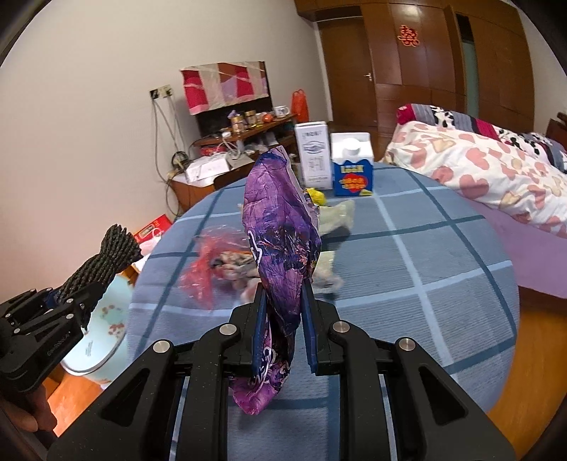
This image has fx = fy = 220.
- point (424, 183) behind the crumpled purple wrapper seen at (280, 227) (depth): 9.8 inches
- est. distance point (231, 50) to the crumpled purple wrapper seen at (280, 227): 88.8 inches
- d(point (335, 394), point (424, 183)): 15.9 inches
- point (231, 50) vs point (335, 394) nearer camera: point (335, 394)
- dist point (346, 123) to point (325, 87): 31.1 inches
